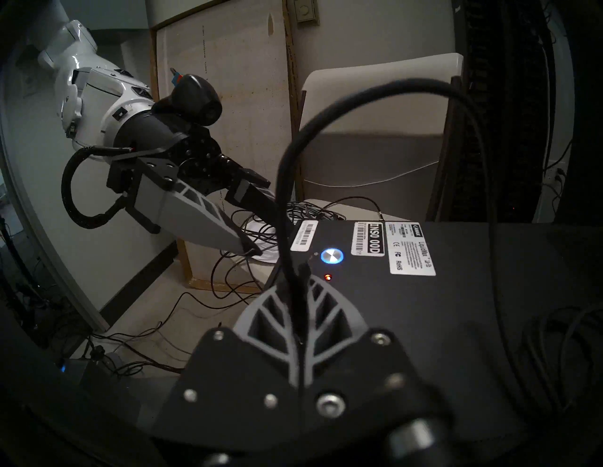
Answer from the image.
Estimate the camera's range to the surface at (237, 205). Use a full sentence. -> The z-distance from the camera to the surface at (237, 205) is 244 mm.
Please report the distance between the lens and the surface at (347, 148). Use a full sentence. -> The surface at (347, 148) has a depth from the camera of 968 mm.
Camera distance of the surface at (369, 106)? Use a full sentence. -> From the viewpoint of this photo, the surface at (369, 106) is 629 mm away.
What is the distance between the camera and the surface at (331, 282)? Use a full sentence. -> The surface at (331, 282) has a depth from the camera of 155 mm.
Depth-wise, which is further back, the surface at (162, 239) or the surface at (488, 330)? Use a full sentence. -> Seen from the camera, of the surface at (162, 239) and the surface at (488, 330) the further one is the surface at (162, 239).
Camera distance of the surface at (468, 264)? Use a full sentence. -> The photo places the surface at (468, 264) at a depth of 149 mm.
